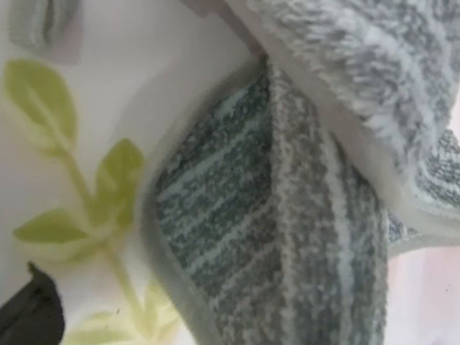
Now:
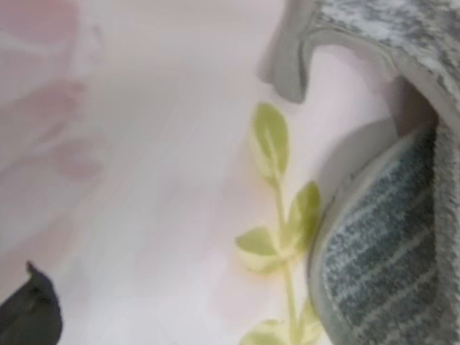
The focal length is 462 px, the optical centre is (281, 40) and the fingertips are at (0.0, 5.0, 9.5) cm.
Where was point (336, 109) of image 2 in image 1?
[140, 45]
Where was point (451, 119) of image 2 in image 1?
[250, 23]
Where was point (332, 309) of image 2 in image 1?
[182, 283]
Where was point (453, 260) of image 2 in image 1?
[278, 203]
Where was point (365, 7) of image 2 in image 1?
out of view
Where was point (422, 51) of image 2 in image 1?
out of view
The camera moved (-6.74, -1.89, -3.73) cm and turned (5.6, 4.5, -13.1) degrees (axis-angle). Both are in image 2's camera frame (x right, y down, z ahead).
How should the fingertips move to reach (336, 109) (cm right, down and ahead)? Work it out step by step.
Same point in image 1: (140, 45)
Lens distortion: small
Without the rotation = (140, 45) rotated by (-5.6, -4.5, 13.1) degrees = (97, 53)
Parallax in x = 97 - 336 = -239 px
Pixels from centre = 97 - 281 = -184 px
Depth = (focal length * move right - pixels from centre * move ahead) / parallax = (462 * (-6.74) - (-184) * (-3.73)) / (-239) = (-3113.88 - 686.32) / (-239) = -3800.2 / (-239) = 15.9 cm
Right of the camera ≈ 1.9 cm
Down from the camera ≈ 2.2 cm
Offset = (right, down, depth) - fingertips = (1.9, 2.2, 15.9) - (0.0, 5.0, 9.5) = (1.9, -2.8, 6.4) cm
Between the fingers? no
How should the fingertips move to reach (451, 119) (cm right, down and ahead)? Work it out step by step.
Same point in image 1: (250, 23)
Lens distortion: small
Without the rotation = (250, 23) rotated by (-5.6, -4.5, 13.1) degrees = (213, 57)
Parallax in x = 213 - 451 = -238 px
Pixels from centre = 213 - 281 = -68 px
Depth = (focal length * move right - pixels from centre * move ahead) / parallax = (462 * (-6.74) - (-68) * (-3.73)) / (-238) = (-3113.88 - 253.64) / (-238) = -3367.52 / (-238) = 14.1 cm
Right of the camera = (x - centre x) * depth / focal length = (451 - 281) * 14.1 / 462 = 5.2 cm
Down from the camera = (y - centre y) * depth / focal length = (119 - 40) * 14.1 / 462 = 2.4 cm
Offset = (right, down, depth) - fingertips = (5.2, 2.4, 14.1) - (0.0, 5.0, 9.5) = (5.2, -2.6, 4.6) cm
Between the fingers? no
